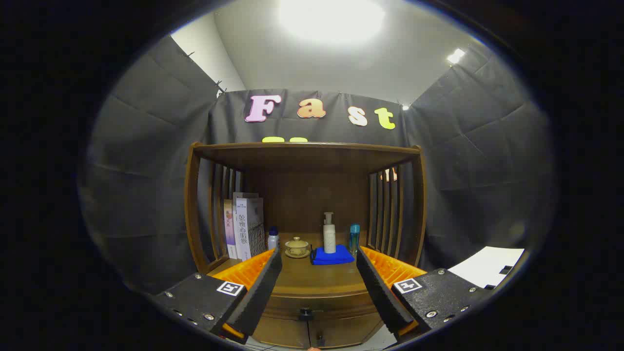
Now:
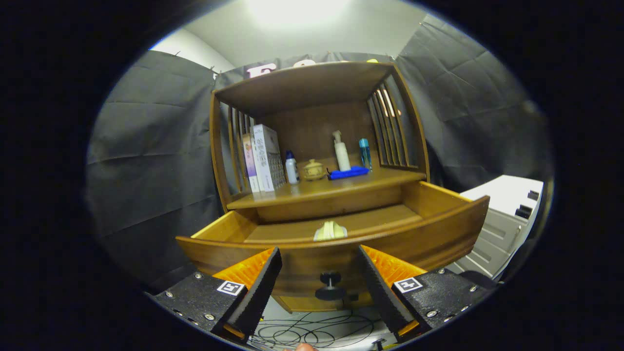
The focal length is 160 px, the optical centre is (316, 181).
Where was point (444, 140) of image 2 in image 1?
[435, 210]
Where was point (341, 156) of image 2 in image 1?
[328, 238]
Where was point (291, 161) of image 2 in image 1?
[274, 237]
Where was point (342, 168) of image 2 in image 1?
[327, 250]
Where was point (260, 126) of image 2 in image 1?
[244, 200]
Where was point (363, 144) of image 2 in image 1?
[355, 230]
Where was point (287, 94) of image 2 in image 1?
[283, 162]
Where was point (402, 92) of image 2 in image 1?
[419, 195]
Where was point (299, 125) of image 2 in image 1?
[289, 191]
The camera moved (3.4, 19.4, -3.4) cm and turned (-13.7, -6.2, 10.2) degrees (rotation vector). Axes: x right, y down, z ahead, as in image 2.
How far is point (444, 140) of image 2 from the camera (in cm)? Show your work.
Match in image 1: (435, 210)
Lens distortion: too large to triangulate
Depth ≈ 80.5 cm
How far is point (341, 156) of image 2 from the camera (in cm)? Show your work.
Match in image 1: (328, 238)
Lens distortion: too large to triangulate
Depth ≈ 59.8 cm
